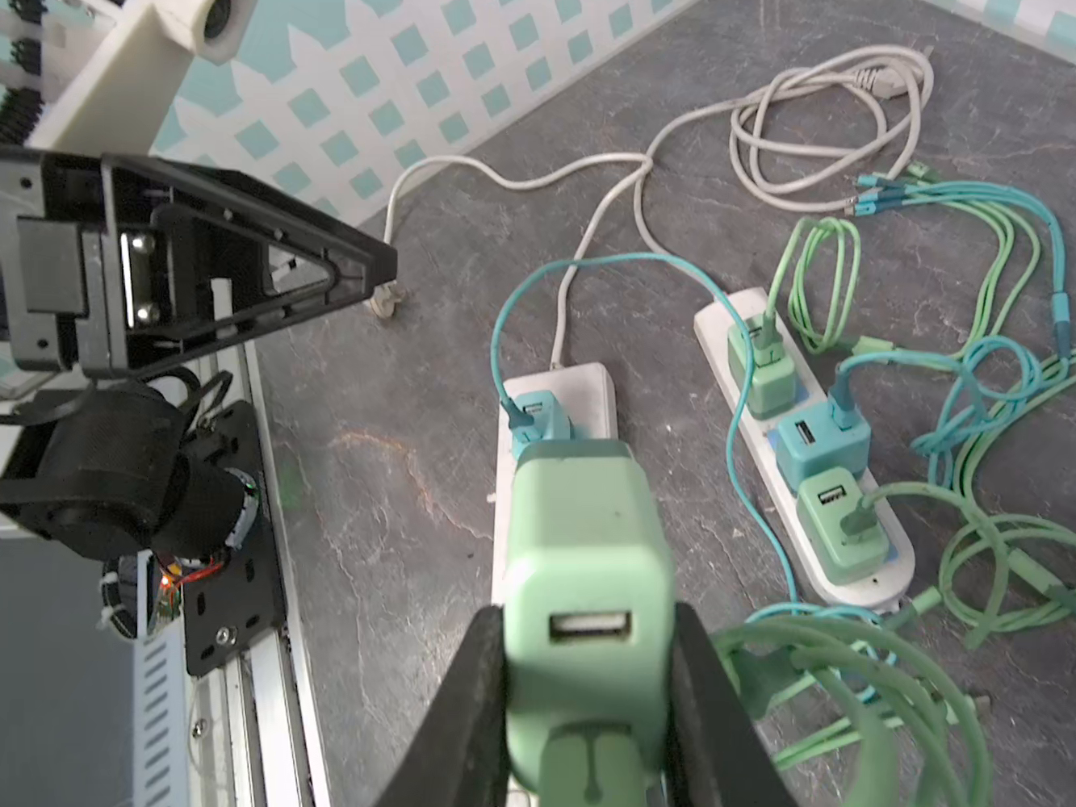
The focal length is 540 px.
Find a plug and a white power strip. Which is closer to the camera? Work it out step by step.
Plug: pixel (847, 533), depth: about 23.7 cm
White power strip: pixel (879, 591), depth: about 26.9 cm
Compare the depths: 23.7 < 26.9
Closer: plug
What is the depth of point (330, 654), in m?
0.357
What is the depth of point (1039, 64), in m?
0.436
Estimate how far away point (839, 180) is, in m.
0.435
